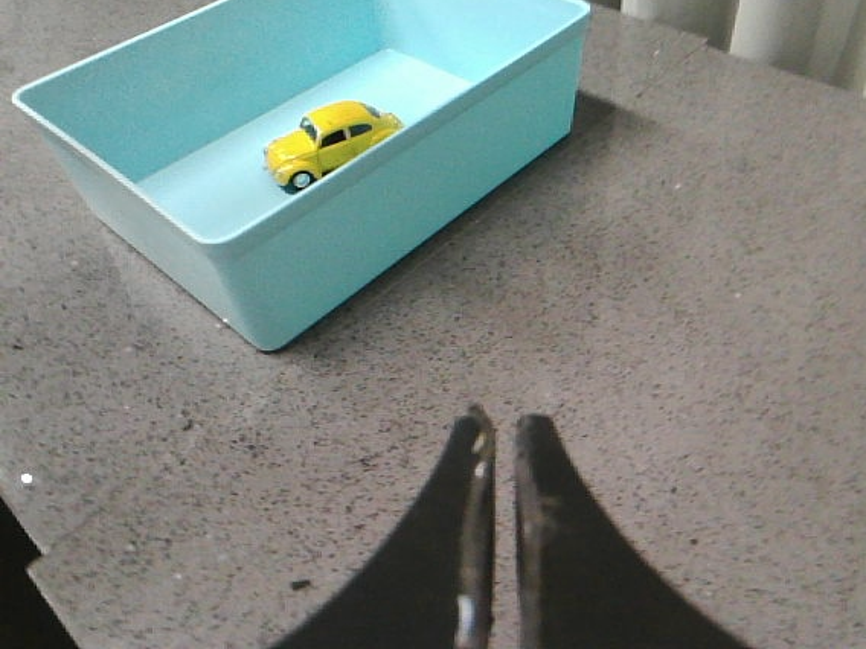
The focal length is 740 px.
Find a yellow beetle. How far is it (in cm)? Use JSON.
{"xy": [337, 131], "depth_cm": 54.7}
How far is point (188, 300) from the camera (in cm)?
48.4
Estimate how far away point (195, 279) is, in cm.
44.0
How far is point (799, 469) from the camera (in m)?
0.376
